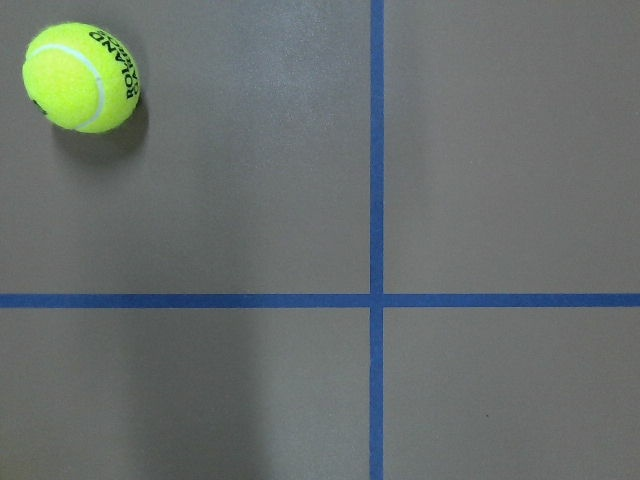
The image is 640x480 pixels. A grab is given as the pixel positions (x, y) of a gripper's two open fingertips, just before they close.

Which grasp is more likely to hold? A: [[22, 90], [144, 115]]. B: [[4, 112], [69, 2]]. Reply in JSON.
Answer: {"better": "A", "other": "slips"}

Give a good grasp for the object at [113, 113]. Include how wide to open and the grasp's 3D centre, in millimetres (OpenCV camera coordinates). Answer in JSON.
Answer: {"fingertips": [[43, 134], [134, 33]], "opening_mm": 90, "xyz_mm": [-153, -102, 304]}

